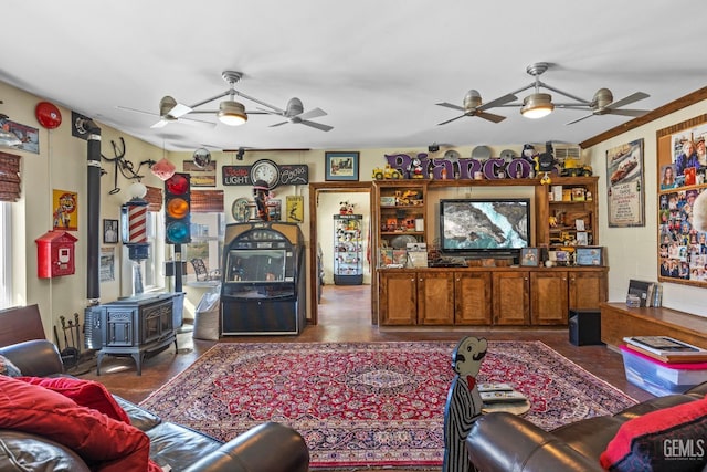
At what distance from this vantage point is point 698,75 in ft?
10.1

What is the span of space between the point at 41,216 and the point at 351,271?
693 cm

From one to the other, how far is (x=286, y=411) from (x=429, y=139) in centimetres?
370

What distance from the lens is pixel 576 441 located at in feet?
4.85

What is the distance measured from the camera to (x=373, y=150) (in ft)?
17.9

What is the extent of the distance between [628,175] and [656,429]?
438cm

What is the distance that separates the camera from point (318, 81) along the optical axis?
3113 millimetres

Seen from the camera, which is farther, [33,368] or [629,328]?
[629,328]

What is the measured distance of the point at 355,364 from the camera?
12.0ft

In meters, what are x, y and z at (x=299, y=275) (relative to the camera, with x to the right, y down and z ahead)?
(-0.70, 0.52, 4.94)

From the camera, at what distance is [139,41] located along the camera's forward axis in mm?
2477

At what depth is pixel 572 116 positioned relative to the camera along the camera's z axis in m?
4.09

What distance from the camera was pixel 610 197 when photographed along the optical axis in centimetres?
477

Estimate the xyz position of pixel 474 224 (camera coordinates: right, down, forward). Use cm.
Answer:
(169, -15, 528)

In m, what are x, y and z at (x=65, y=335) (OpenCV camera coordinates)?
(-2.81, 0.97, 3.69)

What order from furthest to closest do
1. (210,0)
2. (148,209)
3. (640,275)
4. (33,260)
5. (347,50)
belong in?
(148,209) > (640,275) > (33,260) > (347,50) > (210,0)

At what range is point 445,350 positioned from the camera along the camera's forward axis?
4031mm

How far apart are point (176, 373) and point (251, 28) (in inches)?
117

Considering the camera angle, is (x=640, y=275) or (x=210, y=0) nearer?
(x=210, y=0)

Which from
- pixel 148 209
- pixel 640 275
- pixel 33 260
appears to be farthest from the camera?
pixel 148 209

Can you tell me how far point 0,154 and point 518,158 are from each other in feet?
18.3

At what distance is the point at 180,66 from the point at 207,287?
339 centimetres
